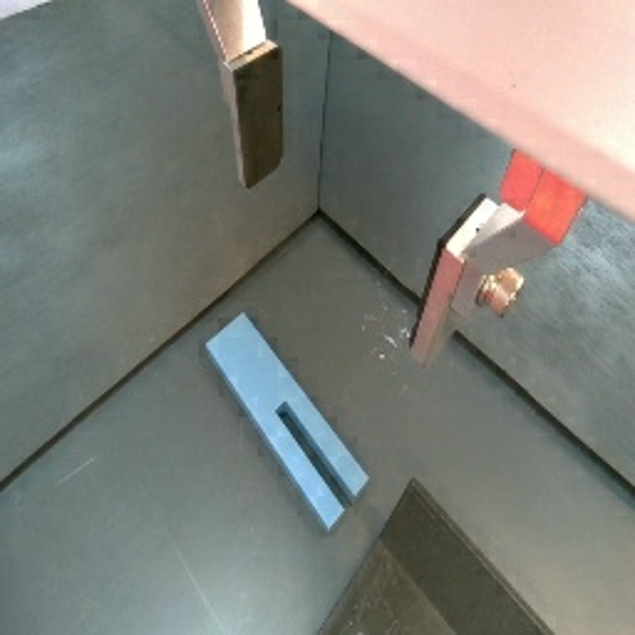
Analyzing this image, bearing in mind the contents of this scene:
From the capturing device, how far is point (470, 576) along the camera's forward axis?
0.23 meters

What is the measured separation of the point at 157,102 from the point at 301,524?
275 mm

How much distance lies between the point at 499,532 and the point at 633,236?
0.19m

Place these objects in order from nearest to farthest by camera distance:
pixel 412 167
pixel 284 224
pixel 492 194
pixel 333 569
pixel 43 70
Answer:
pixel 333 569 < pixel 43 70 < pixel 492 194 < pixel 412 167 < pixel 284 224

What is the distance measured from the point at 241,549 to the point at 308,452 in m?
0.07

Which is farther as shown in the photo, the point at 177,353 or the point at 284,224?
the point at 284,224

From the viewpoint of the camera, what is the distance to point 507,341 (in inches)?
12.49

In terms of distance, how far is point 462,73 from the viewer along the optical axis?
68 millimetres

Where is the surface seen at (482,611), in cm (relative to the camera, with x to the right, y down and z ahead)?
(10.1, 12.9, 22.6)

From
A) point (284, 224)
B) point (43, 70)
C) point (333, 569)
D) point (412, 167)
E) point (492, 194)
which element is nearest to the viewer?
point (333, 569)

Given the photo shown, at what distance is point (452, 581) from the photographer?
0.23 m

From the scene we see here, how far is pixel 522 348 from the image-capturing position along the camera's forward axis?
312 millimetres

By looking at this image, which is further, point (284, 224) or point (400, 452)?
point (284, 224)

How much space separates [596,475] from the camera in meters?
0.29

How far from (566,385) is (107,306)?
36.1 centimetres

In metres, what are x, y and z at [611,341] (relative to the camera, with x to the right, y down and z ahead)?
(0.222, 0.012, 0.283)

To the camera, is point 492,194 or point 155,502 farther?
point 492,194

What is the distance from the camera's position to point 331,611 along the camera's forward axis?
0.25m

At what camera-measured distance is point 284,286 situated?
37.1cm

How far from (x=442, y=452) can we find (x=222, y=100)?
0.29 meters

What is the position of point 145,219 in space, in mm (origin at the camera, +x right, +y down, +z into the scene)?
(-136, -62, 319)

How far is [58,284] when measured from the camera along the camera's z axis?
289 mm

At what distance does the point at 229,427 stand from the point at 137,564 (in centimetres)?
9.2
